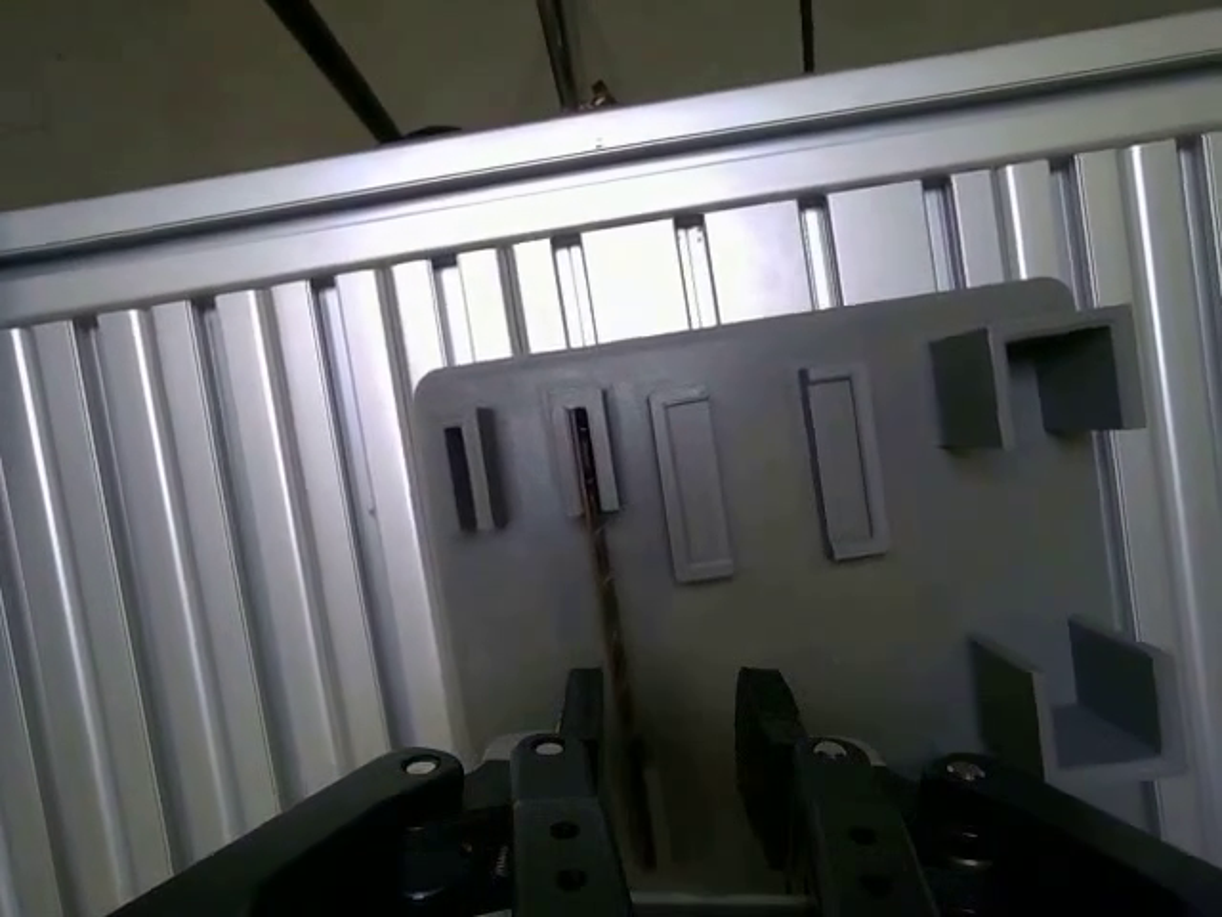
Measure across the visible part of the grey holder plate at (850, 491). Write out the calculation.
Real size: about 20.7 cm
Edges: (452, 651), (1105, 551)
Size in pixels = sqrt((1105 - 452)^2 + (651 - 551)^2) = 661 px
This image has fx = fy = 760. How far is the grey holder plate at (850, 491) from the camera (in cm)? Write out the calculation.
Depth = focal length * real size / size in pixels = 760 * 20.7 / 661 = 23.8 cm
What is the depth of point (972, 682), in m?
0.235
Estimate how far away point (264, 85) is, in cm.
99.7
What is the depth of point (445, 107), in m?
1.003
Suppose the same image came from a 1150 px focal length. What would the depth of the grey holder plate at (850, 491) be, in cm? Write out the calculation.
Depth = focal length * real size / size in pixels = 1150 * 20.7 / 661 = 36.0 cm
